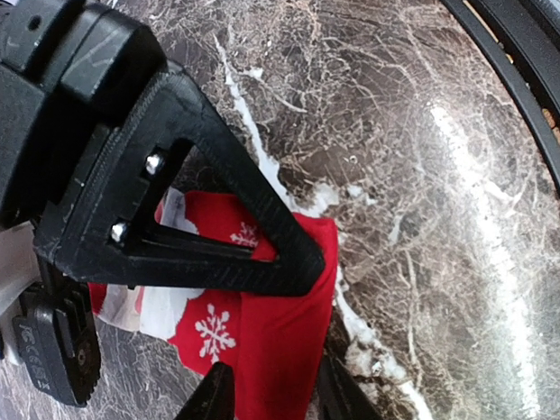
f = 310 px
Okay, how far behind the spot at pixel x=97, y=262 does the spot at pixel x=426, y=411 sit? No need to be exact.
2 cm
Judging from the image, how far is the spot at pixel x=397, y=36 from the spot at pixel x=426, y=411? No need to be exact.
16 cm
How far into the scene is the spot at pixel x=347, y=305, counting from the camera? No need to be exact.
11 cm
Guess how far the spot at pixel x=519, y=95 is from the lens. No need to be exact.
10 cm
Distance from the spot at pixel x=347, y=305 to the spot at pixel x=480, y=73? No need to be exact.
11 cm
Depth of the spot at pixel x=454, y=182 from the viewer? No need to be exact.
10 cm
